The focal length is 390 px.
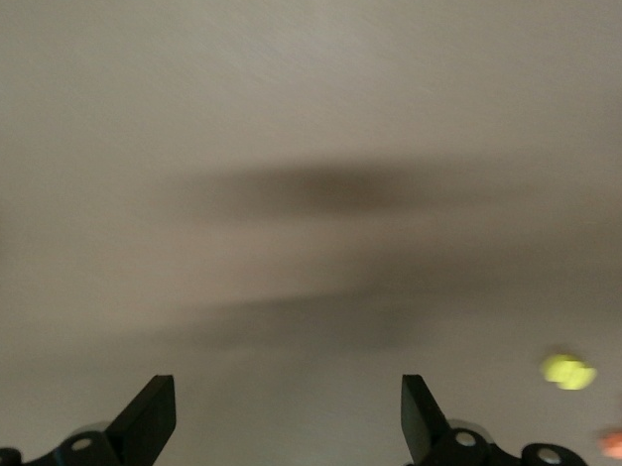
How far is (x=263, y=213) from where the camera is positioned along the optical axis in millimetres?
222

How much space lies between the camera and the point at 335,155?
0.695 feet

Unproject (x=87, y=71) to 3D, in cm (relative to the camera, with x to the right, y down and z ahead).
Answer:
(-11.6, -8.4, 20.0)

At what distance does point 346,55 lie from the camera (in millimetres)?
196

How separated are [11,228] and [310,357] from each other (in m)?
0.20

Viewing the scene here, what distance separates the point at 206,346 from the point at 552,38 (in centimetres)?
26.3

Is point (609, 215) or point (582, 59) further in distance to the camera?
point (609, 215)

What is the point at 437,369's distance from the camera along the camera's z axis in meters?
0.25

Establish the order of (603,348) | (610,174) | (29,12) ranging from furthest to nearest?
(603,348), (610,174), (29,12)

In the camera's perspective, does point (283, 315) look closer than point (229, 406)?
Yes

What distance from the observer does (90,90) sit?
0.666 feet

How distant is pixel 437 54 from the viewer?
0.20m

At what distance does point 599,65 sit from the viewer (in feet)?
0.64

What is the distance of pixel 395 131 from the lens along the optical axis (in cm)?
20.7

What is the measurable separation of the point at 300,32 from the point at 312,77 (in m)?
0.02

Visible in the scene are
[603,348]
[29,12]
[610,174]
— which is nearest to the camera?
[29,12]

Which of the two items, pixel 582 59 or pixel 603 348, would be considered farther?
pixel 603 348

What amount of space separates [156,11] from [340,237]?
15.1 centimetres

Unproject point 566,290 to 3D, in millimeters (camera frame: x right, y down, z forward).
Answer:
(159, 35, 235)

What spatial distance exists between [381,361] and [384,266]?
0.07 metres

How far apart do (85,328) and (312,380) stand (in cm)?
15.2

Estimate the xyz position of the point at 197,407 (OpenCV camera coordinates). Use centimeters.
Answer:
(-7.9, 12.2, 26.6)

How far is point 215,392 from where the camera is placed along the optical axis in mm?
261
